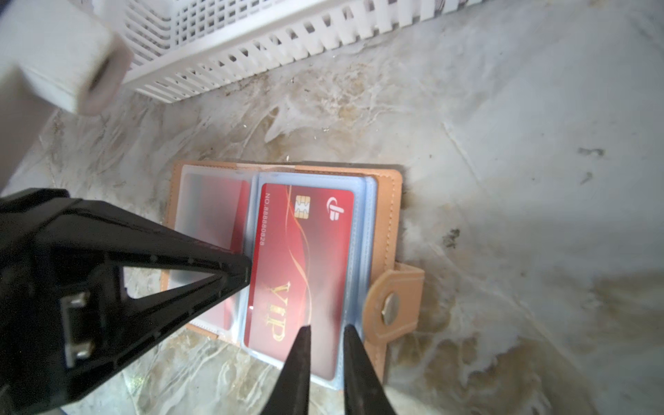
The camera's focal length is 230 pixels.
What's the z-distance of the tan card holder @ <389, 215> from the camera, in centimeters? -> I'd estimate 10.9 centimeters.
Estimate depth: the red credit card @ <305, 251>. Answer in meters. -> About 0.118 meters.
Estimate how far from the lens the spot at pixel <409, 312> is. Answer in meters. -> Estimated at 0.102 meters.
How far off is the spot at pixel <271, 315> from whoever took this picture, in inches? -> Approximately 4.9 inches.
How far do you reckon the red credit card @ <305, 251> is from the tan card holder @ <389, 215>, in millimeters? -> My estimate is 45 millimeters.
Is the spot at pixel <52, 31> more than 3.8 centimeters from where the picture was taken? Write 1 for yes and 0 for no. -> 1
